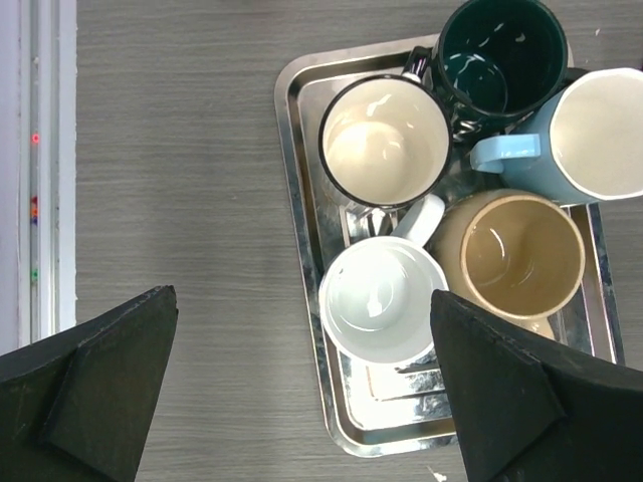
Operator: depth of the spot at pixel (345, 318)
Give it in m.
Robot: It's about 0.330 meters away.
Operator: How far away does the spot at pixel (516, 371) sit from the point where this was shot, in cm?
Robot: Estimated at 8.9 centimeters.
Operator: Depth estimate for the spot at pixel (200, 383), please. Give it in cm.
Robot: Approximately 37.8 centimeters.
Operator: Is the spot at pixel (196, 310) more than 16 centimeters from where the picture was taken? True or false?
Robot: True.
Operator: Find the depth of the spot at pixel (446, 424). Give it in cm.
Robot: Depth: 37.9 centimeters.
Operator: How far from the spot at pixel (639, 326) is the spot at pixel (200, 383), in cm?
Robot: Close to 38.8 centimeters.
